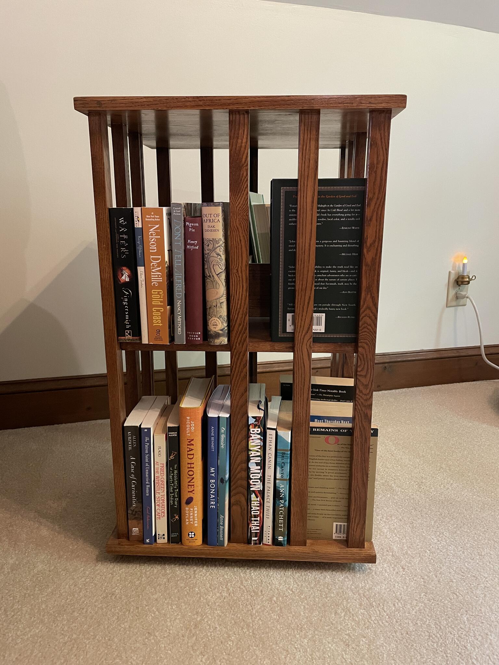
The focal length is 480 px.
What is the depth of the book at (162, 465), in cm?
99.0
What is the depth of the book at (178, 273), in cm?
91.3
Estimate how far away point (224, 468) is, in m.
0.983
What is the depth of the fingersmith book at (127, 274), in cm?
92.4
